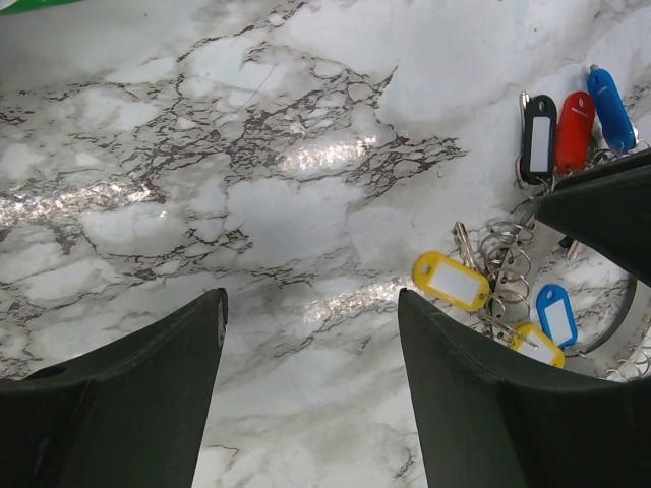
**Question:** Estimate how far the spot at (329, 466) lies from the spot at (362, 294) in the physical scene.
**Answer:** 3.8 inches

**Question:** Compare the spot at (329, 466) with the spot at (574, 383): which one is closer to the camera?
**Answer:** The spot at (574, 383)

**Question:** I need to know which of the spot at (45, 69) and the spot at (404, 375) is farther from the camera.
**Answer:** The spot at (404, 375)

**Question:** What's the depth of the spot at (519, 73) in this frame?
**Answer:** 8.5 inches

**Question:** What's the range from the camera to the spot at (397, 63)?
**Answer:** 7.6 inches

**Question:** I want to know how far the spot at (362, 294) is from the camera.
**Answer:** 8.1 inches

